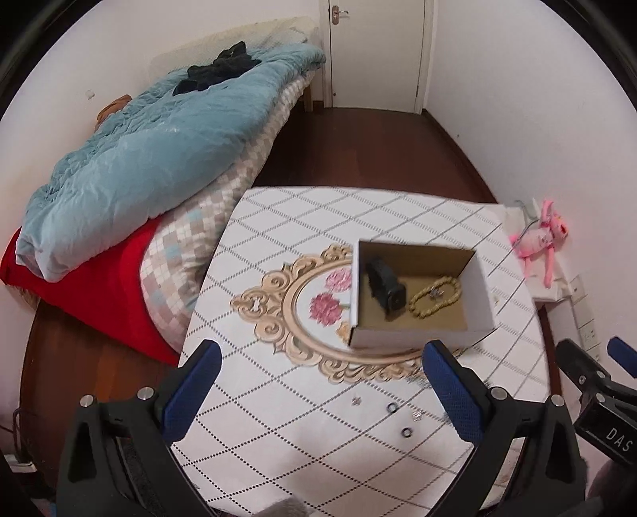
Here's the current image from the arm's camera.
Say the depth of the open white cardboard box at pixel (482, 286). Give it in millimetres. It's roughly 269 mm from the lens.
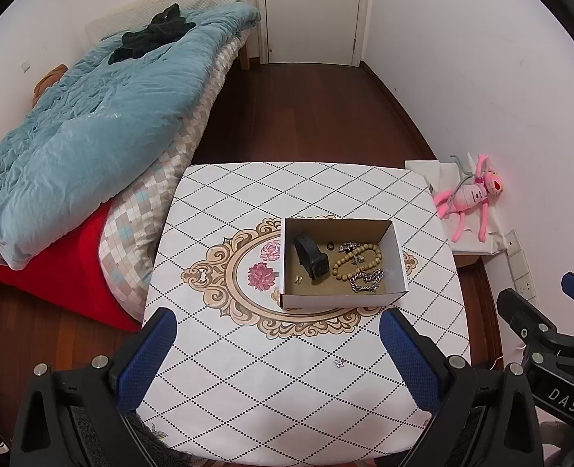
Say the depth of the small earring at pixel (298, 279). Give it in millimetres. It's roughly 386 mm from the lens.
